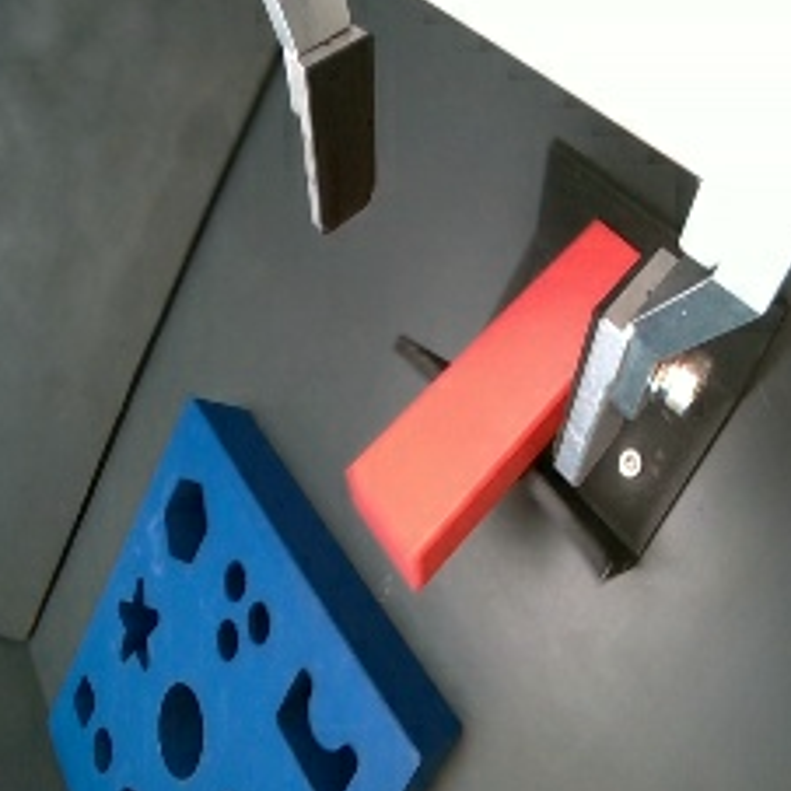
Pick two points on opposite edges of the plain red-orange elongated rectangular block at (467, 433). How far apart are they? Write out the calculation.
Actual size ≈ 15.1 cm
Endpoints: (379, 535), (631, 248)
Apparent size = √((631 − 379)² + (535 − 248)²) = 382 px
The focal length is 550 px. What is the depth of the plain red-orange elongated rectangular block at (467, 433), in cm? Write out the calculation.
Distance = focal length × actual size / apparent size = 550 × 15.1 / 382 = 21.7 cm
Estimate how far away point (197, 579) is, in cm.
34.3
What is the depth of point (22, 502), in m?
0.48
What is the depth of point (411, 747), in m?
0.26
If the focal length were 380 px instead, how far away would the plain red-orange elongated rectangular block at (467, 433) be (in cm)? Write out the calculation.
Distance = focal length × actual size / apparent size = 380 × 15.1 / 382 = 15.0 cm
